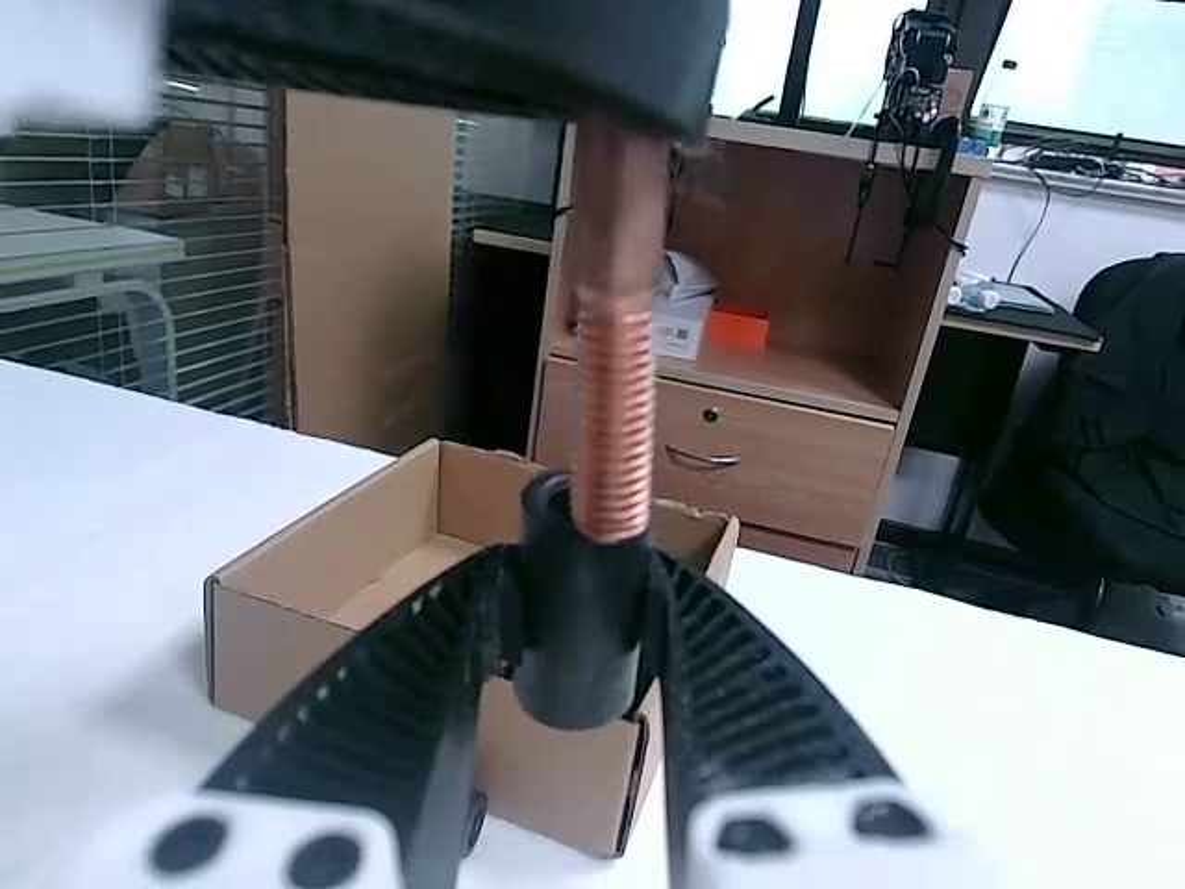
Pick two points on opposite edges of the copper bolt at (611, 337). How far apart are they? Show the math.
Actual span: about 5.6 cm
Endpoints: (601, 541), (623, 131)
Apparent span = sqrt((623 - 601)^2 + (541 - 131)^2) = 411 px
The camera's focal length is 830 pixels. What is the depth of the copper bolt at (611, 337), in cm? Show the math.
Distance from the camera = focal length * actual span / apparent span = 830 * 5.6 / 411 = 11.3 cm
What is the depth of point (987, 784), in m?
0.293
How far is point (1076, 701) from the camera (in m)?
0.349
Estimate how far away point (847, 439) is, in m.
1.187
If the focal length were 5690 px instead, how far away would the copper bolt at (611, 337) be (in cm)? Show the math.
Distance from the camera = focal length * actual span / apparent span = 5690 * 5.6 / 411 = 77.5 cm
